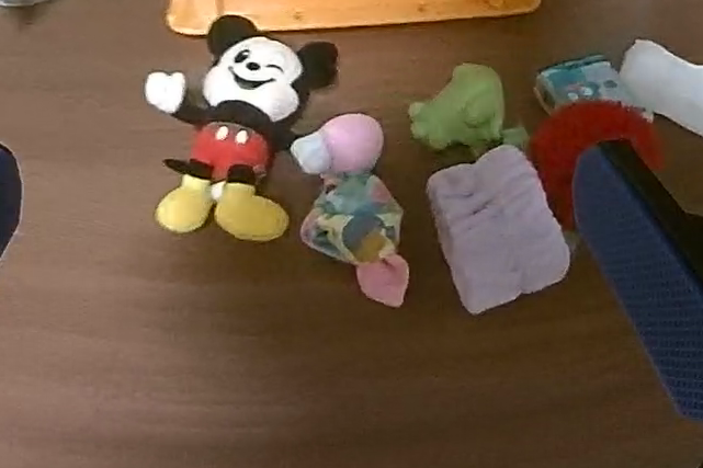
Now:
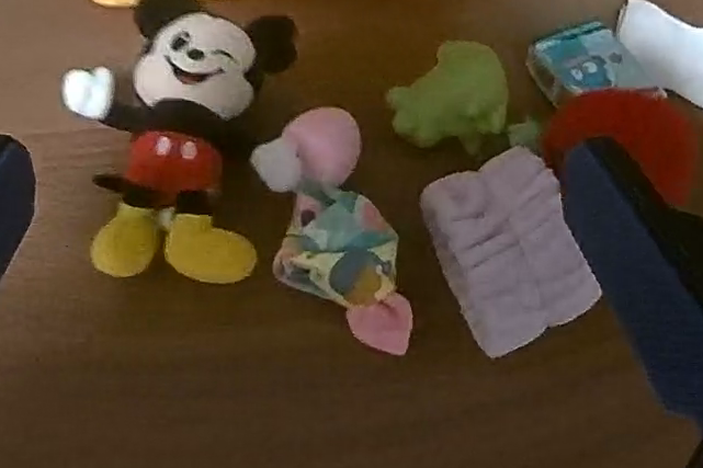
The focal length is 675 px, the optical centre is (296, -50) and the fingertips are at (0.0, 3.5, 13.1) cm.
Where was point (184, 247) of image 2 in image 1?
[231, 210]
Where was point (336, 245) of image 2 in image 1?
[348, 210]
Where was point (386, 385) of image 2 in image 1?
[387, 331]
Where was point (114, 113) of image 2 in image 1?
[184, 109]
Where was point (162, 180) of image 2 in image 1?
[218, 159]
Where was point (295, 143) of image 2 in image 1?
[326, 137]
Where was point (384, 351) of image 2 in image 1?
[383, 302]
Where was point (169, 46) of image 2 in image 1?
[232, 60]
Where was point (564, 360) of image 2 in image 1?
[542, 325]
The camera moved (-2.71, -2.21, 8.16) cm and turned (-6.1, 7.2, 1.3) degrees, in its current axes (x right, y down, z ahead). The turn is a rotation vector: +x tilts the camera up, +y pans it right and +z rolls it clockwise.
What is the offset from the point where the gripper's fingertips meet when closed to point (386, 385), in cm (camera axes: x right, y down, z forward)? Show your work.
In image 1: (387, 331)
Lens distortion: too large to triangulate
Depth by eye ≈ 22.8 cm
Right of the camera ≈ 3.6 cm
Down from the camera ≈ 17.4 cm
Offset = (right, down, depth) - fingertips = (3.6, 17.4, 22.8) - (0.0, 3.5, 13.1) = (3.6, 13.9, 9.7) cm
Would the fingertips close on that exact spot? no
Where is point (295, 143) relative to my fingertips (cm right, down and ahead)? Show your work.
In image 1: (326, 137)
Lens distortion: small
Without the rotation = (326, 137) rotated by (6.1, -7.2, -1.3) degrees = (245, 62)
Shift in y = 62 - 143 = -81 px
Pixels from centre = 62 - (-50) = 112 px
Depth = (focal length · move down - pixels from centre · move ahead) / shift = (675 · (-2.21) - 112 · 8.16) / (-81) = (-1491.75 - 913.92) / (-81) = -2405.67 / (-81) = 29.7 cm
Right of the camera ≈ -0.1 cm
Down from the camera ≈ 8.7 cm
Offset = (right, down, depth) - fingertips = (-0.1, 8.7, 29.7) - (0.0, 3.5, 13.1) = (-0.1, 5.2, 16.6) cm
Would the fingertips close on that exact spot? no
